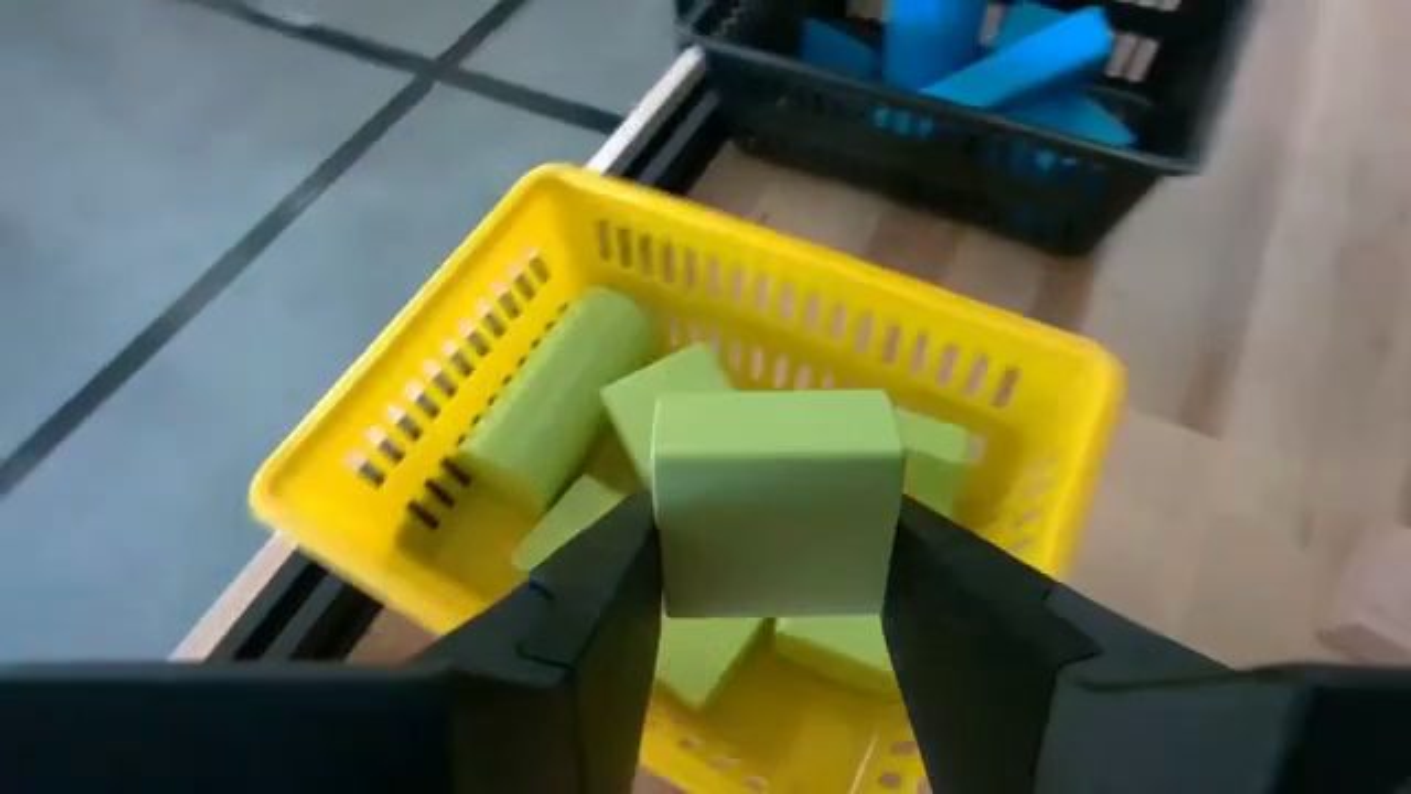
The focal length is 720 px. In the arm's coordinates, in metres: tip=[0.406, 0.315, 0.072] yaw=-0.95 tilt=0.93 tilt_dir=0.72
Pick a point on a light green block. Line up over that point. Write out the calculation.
Light green block: pixel (772, 497)
Where the gripper would land: (777, 528)
Gap right in the image ~ 0.000 m
Gap up in the image ~ -0.005 m, after correcting for the viewing angle (in raw pixels, the point is above the landing spot)
Image right, in the arm's axes = (cos(yaw), sin(yaw)) = (cos(-0.95), sin(-0.95)) = (0.582, -0.813)
Image up, in the arm's axes = (-sin(yaw), cos(yaw)) = (0.813, 0.582)
Move = gap right * image right + gap up * image up = 0.000 * (0.582, -0.813) + (-0.005) * (0.813, 0.582) = (-0.004, -0.003) m
New position = tip + move = (0.406, 0.315) + (-0.004, -0.003) = (0.402, 0.312) m
Distance to move = sqrt((-0.004)**2 + (-0.003)**2) = 0.005 m
Lined up before the move (within 0.02 m)? 0.005 < 0.02, so yes
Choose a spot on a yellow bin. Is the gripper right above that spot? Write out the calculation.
Yellow bin: pixel (422, 398)
Where the gripper would land: (777, 528)
Gap right in the image ~ -0.088 m
Gap up in the image ~ 0.054 m
Image right, in the arm's axes = (cos(yaw), sin(yaw)) = (cos(-0.95), sin(-0.95)) = (0.582, -0.813)
Image up, in the arm's axes = (-sin(yaw), cos(yaw)) = (0.813, 0.582)
Move = gap right * image right + gap up * image up = -0.088 * (0.582, -0.813) + 0.054 * (0.813, 0.582) = (-0.007, 0.103) m
New position = tip + move = (0.406, 0.315) + (-0.007, 0.103) = (0.399, 0.418) m
Distance to move = sqrt((-0.007)**2 + 0.103**2) = 0.103 m
Lined up (within 0.02 m)? 0.103 >= 0.02, so no
